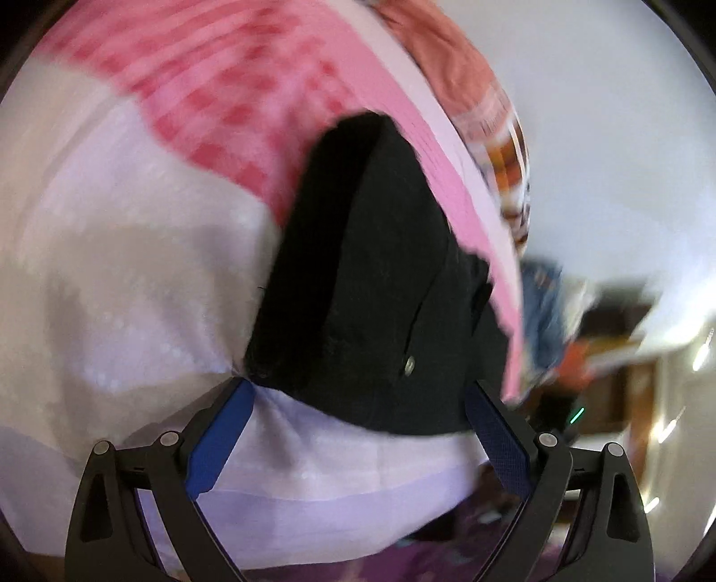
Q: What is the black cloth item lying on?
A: Pink and white fabric
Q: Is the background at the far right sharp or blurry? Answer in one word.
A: Blurry
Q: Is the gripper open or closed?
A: Open
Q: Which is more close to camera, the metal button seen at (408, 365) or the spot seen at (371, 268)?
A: The spot seen at (371, 268), I think.
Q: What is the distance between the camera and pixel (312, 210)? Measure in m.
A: Estimated at 0.123 meters.
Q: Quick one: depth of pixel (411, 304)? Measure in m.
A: Approximately 0.161 meters.
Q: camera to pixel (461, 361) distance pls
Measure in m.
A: It's about 0.271 meters away.
